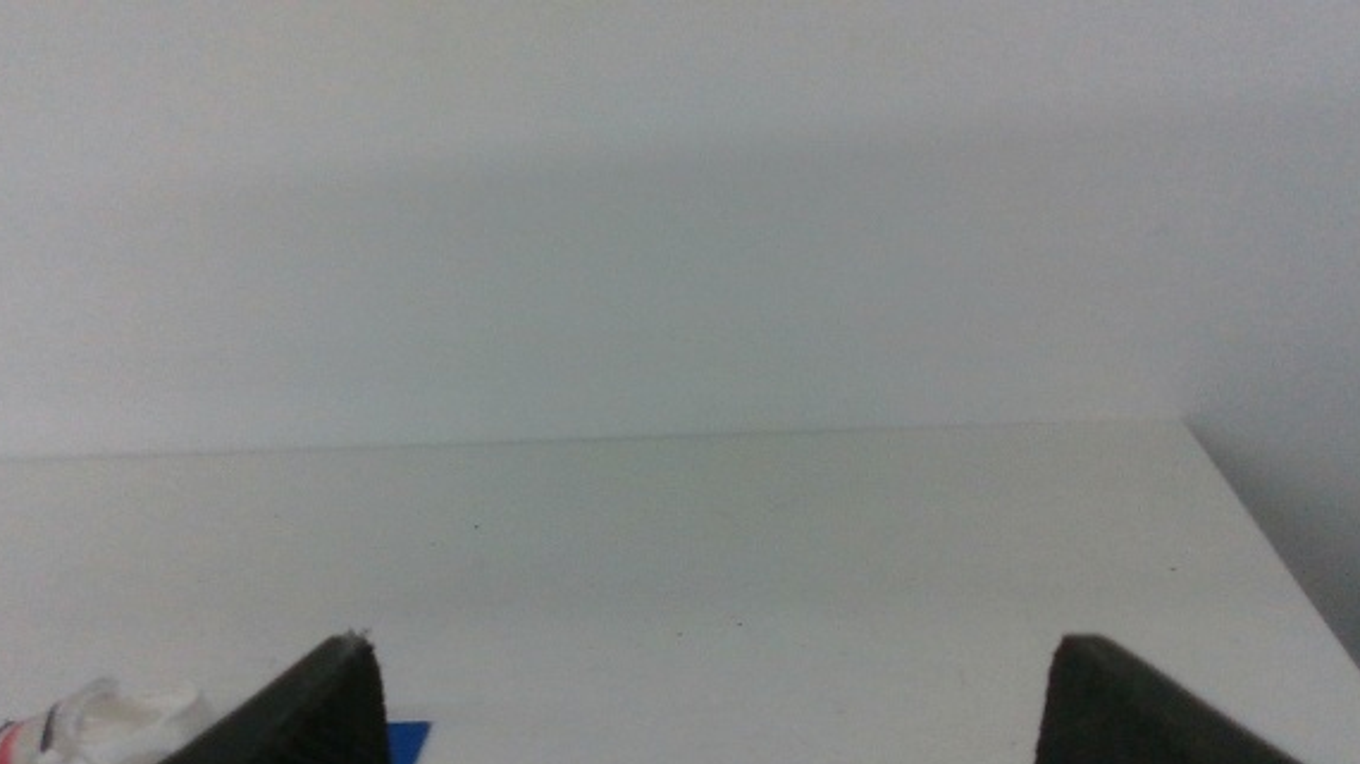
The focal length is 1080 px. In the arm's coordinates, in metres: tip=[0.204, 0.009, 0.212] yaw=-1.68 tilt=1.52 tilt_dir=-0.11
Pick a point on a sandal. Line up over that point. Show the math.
Sandal: pixel (48, 762)
Spot straight below the gripper: below the picture
Offset right in the picture ~ -0.230 m
Offset up in the picture ~ 0.198 m
Picture right, in the arm's axes = (cos(yaw), sin(yaw)) = (cos(-1.68), sin(-1.68)) = (-0.109, -0.994)
Picture up, in the arm's axes = (-sin(yaw), cos(yaw)) = (0.994, -0.109)
Move = offset right * picture right + offset up * picture up = -0.230 * (-0.109, -0.994) + 0.198 * (0.994, -0.109) = (0.222, 0.207) m
Target = tip + move = (0.204, 0.009) + (0.222, 0.207) = (0.426, 0.216) m
Distance to move = sqrt(0.222**2 + 0.207**2) = 0.304 m
Already lined up (within 0.02 m)? 0.304 >= 0.02, so no
